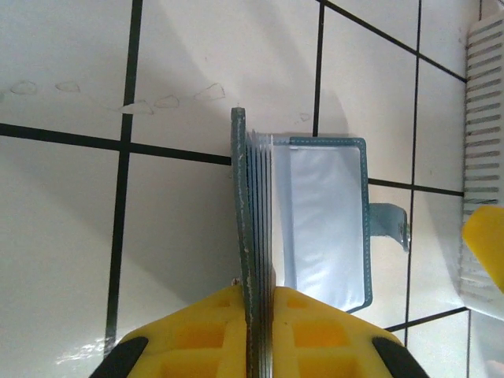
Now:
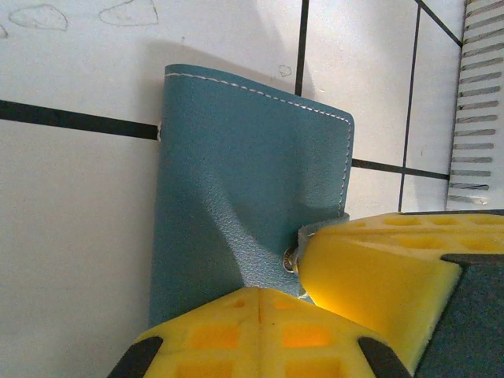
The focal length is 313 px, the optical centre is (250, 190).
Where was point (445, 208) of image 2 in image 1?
[461, 221]
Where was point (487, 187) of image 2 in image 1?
[496, 202]
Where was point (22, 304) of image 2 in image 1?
[153, 256]
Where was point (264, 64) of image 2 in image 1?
[291, 114]
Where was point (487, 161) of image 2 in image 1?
[494, 179]
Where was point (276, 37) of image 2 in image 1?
[298, 96]
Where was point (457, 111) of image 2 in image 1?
[467, 136]
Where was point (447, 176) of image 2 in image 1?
[461, 193]
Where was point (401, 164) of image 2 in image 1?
[410, 182]
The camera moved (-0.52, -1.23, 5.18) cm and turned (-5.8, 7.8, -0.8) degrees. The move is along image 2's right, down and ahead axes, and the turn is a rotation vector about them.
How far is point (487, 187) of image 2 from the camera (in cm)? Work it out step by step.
Same point in image 1: (496, 202)
Lens distortion: small
With the camera's turn undone = (496, 202) rotated by (5.8, -7.8, 0.8) degrees = (434, 173)
Disparity in x = 434 - 487 = -53 px
Pixels from centre = 434 - 250 = 184 px
Depth = (focal length × move right - pixels from centre × move ahead) / disparity = (313 × (-0.52) - 184 × 5.18) / (-53) = (-162.76 - 953.12) / (-53) = -1115.88 / (-53) = 21.1 cm
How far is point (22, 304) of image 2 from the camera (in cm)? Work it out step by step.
Same point in image 1: (153, 256)
Lens distortion: small
With the camera's turn undone = (153, 256) rotated by (5.8, -7.8, 0.8) degrees = (105, 224)
Disparity in x = 105 - 22 = 83 px
Pixels from centre = 105 - 250 = -145 px
Depth = (focal length × move right - pixels from centre × move ahead) / disparity = (313 × (-0.52) - (-145) × 5.18) / 83 = (-162.76 - (-751.1)) / 83 = 588.34 / 83 = 7.1 cm
